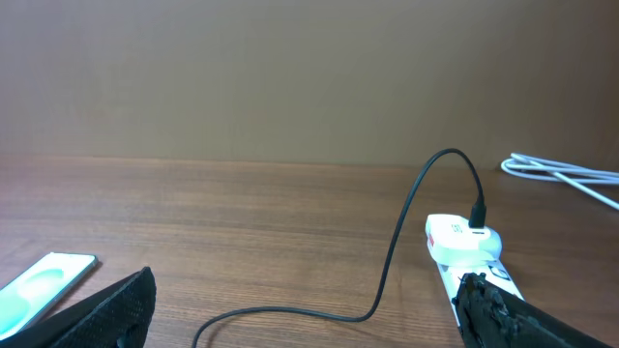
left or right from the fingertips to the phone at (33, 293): left
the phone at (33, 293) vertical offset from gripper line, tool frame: 18.4 centimeters down
